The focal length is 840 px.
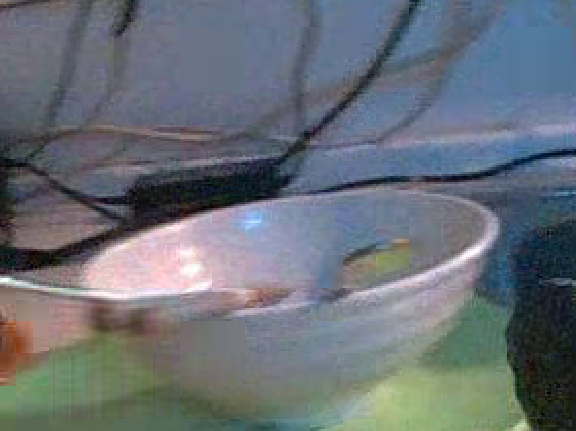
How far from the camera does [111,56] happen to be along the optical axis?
73.3 cm

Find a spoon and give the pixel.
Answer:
(137, 301)

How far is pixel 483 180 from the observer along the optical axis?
26.59 inches

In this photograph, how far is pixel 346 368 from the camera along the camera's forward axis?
0.932 feet

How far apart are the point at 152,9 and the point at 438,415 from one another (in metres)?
0.509

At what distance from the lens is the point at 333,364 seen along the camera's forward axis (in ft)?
0.918

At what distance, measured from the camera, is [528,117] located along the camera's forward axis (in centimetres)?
68.8

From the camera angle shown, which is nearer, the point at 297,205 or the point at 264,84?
the point at 297,205

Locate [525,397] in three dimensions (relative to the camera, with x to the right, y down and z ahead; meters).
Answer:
(0.029, 0.022, 0.104)

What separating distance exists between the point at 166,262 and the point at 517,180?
373 mm

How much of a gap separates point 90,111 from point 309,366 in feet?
1.740

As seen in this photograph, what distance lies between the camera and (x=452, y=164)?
2.280ft

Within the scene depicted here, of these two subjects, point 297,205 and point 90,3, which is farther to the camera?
point 90,3

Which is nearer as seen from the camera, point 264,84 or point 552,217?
point 552,217

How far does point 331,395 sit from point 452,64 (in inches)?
17.53

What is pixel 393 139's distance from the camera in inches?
27.94

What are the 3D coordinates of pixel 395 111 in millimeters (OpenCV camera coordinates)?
(86, -85, 704)

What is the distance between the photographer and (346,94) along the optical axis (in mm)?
695
